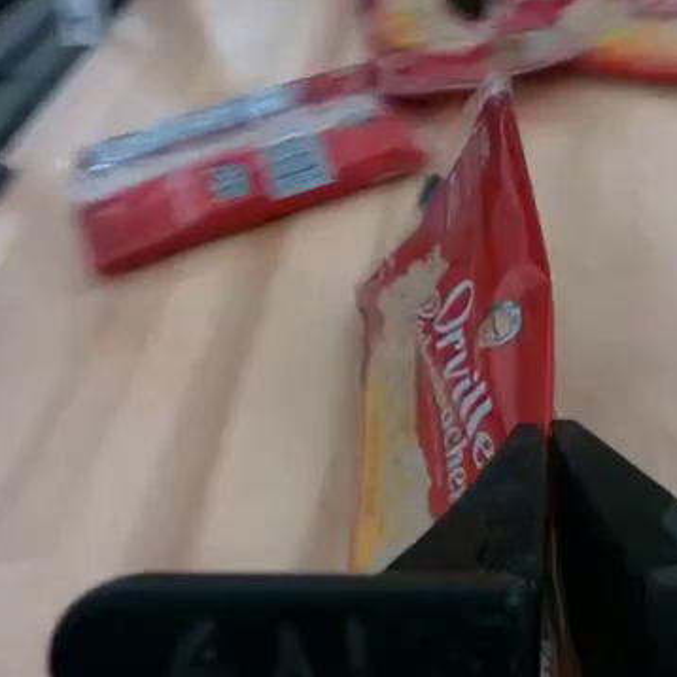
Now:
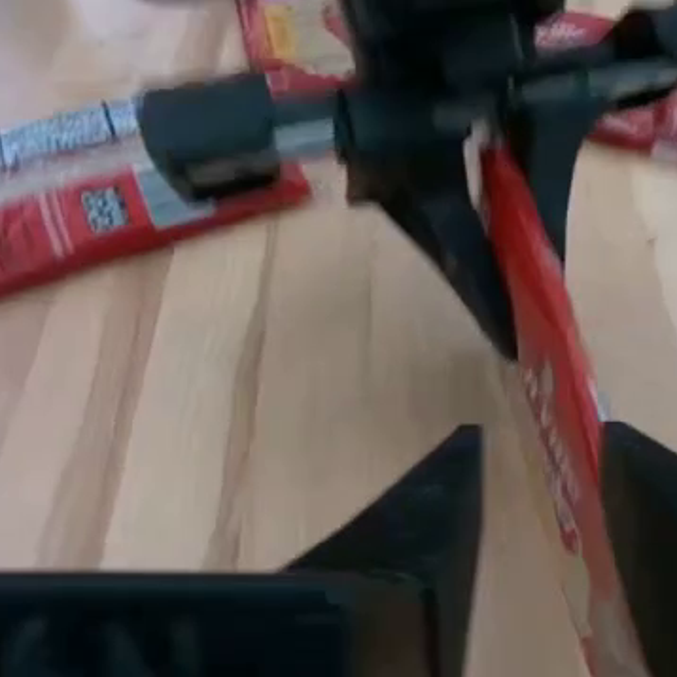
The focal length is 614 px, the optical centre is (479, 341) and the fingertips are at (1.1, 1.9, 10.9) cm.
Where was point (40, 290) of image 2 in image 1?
[170, 261]
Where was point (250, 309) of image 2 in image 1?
[364, 273]
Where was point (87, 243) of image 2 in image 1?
[211, 212]
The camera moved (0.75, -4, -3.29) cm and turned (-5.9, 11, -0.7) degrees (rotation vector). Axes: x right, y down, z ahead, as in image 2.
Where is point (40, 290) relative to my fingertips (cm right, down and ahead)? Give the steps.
In image 1: (170, 261)
Lens distortion: small
Corrected for the turn = (170, 261) rotated by (5.9, -11, 0.7) degrees = (-3, 175)
Parallax in y = 175 − 290 = -115 px
Pixels from centre = 175 − 341 = -166 px
Depth = (focal length × move down − pixels from centre × move ahead) ÷ parallax = (614 × (-4) − (-166) × (-3.29)) ÷ (-115) = (-2456 − 546.14) ÷ (-115) = -3002.14 ÷ (-115) = 26.1 cm
Right of the camera ≈ -18.9 cm
Down from the camera ≈ -2.2 cm
Offset = (right, down, depth) − fingertips = (-18.9, -2.2, 26.1) − (1.1, 1.9, 10.9) = (-20.0, -4.1, 15.2) cm
Between the fingers? no
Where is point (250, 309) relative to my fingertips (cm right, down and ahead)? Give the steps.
In image 1: (364, 273)
Lens distortion: small
Corrected for the turn = (364, 273) rotated by (5.9, -11, 0.7) degrees = (234, 200)
Parallax in y = 200 − 309 = -109 px
Pixels from centre = 200 − 341 = -141 px
Depth = (focal length × move down − pixels from centre × move ahead) ÷ parallax = (614 × (-4) − (-141) × (-3.29)) ÷ (-109) = (-2456 − 463.89) ÷ (-109) = -2919.89 ÷ (-109) = 26.8 cm
Right of the camera = (x − centre x) × depth ÷ focal length = (250 − 479) × 26.8 ÷ 614 = -10.0 cm
Down from the camera = (y − centre y) × depth ÷ focal length = (309 − 341) × 26.8 ÷ 614 = -1.4 cm
Offset = (right, down, depth) − fingertips = (-10.0, -1.4, 26.8) − (1.1, 1.9, 10.9) = (-11.1, -3.3, 15.9) cm
Between the fingers? no
